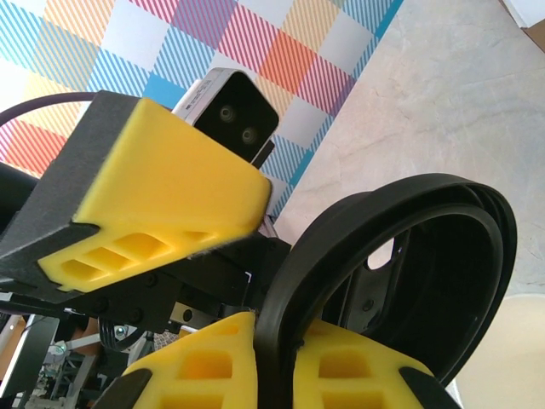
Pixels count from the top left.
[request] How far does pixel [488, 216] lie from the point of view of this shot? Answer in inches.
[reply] 3.5 inches
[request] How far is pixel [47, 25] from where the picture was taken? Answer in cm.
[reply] 53.0 centimetres
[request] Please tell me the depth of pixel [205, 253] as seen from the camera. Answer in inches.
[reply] 6.7 inches
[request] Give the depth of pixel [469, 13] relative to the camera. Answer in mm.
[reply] 439 millimetres
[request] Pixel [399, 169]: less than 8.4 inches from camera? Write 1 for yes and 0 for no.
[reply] 0
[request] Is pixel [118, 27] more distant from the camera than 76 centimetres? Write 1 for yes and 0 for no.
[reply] 0
